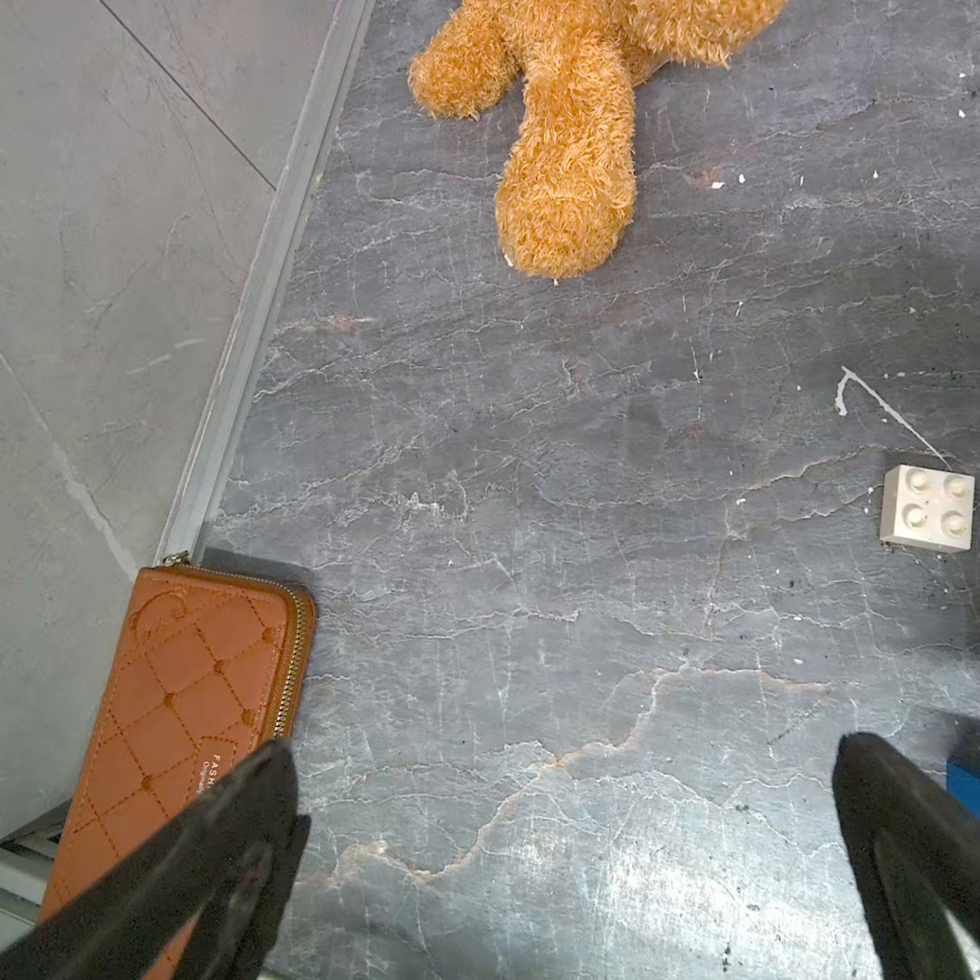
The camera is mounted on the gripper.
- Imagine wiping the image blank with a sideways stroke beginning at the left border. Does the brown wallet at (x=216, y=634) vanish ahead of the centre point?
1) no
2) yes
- 2) yes
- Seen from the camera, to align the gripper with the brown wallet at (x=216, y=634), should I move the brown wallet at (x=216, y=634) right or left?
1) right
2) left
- 1) right
